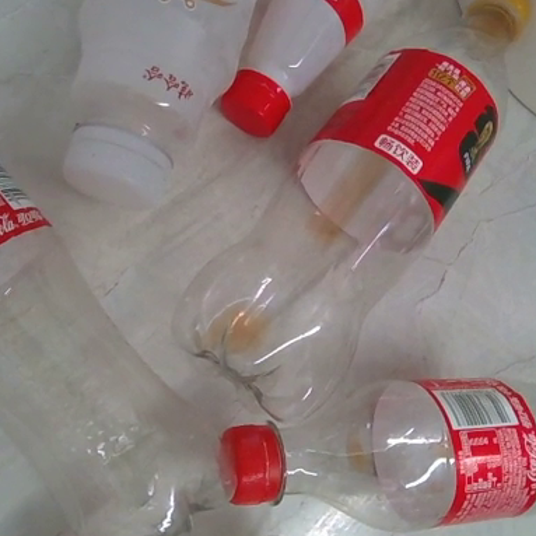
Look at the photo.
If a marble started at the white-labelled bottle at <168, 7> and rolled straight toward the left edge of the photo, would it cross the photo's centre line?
No

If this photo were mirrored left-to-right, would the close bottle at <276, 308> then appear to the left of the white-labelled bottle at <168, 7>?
Yes

